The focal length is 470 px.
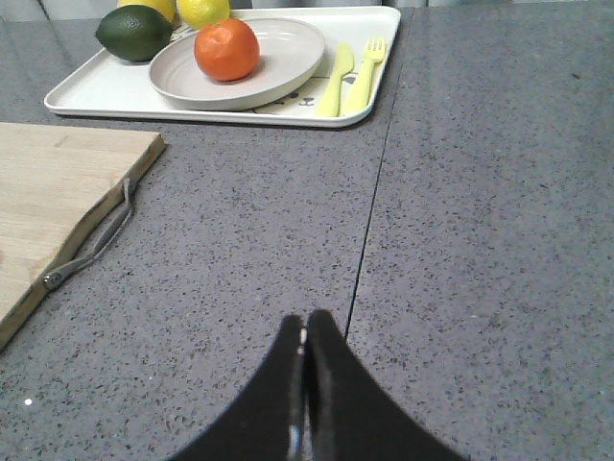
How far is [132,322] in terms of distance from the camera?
31.8 centimetres

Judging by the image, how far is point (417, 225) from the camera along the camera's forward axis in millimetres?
348

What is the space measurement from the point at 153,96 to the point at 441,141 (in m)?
0.327

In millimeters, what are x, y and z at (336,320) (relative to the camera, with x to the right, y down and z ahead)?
(20, 63, 297)

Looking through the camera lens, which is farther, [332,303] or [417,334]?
[332,303]

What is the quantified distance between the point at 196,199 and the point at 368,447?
1.175ft

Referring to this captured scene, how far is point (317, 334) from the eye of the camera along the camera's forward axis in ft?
0.325

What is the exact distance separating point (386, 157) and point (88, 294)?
0.259 metres

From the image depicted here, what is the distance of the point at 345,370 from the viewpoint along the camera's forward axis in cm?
8.5

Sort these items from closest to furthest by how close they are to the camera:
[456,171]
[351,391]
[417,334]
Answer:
[351,391]
[417,334]
[456,171]

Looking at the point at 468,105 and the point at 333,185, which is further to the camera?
the point at 468,105

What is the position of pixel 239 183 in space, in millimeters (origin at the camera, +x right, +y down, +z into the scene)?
(-56, -31, 411)

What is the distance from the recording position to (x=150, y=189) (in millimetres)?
420

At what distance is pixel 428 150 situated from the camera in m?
0.411

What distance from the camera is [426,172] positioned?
390mm

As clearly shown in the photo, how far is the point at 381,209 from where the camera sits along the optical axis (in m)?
0.364

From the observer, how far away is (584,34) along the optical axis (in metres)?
0.530

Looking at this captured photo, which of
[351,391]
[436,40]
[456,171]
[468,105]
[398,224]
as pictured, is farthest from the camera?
[436,40]

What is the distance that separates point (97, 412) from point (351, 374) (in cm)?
24.5

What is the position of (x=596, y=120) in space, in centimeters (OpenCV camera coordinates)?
(25.3, -8.6, 41.4)

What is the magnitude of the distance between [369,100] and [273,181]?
14.1 centimetres

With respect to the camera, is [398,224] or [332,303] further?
[398,224]

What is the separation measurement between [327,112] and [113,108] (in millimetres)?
248
